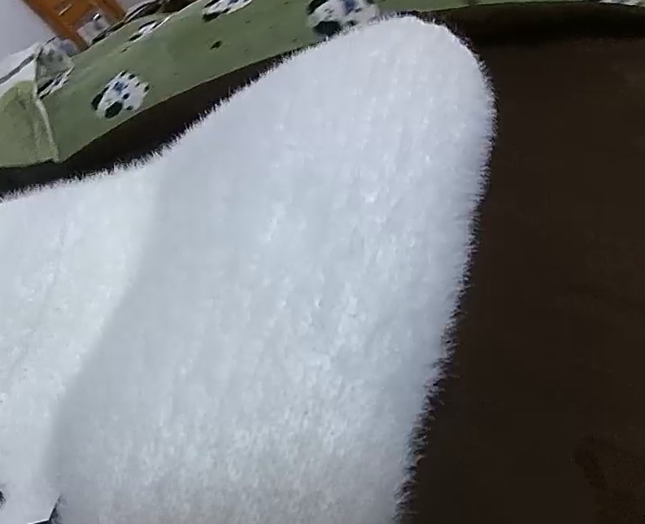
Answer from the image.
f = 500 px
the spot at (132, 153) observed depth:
799 millimetres
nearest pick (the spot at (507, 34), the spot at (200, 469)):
the spot at (200, 469)
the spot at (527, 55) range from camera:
584 millimetres
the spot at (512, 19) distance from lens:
571 millimetres
